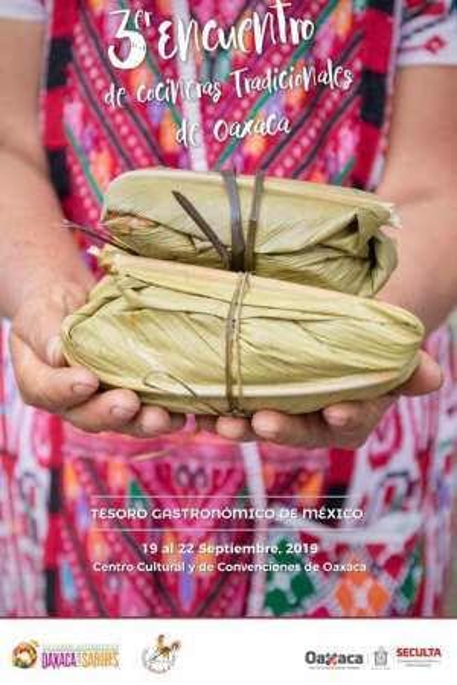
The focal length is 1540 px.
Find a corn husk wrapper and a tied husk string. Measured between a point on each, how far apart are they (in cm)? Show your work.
Corn husk wrapper: pixel (261, 355), depth: about 65.2 cm
Tied husk string: pixel (235, 347), depth: about 65.4 cm
Difference in the image plane: about 1.1 cm
Depth difference = 65.4 - 65.2 = 0.2 cm
Total distance = sqrt(difference in the image plane^2 + depth difference^2) = sqrt(1.1^2 + 0.2^2) = 1.1 cm
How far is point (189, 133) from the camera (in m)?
0.753
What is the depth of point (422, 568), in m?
0.812
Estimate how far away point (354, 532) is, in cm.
77.8
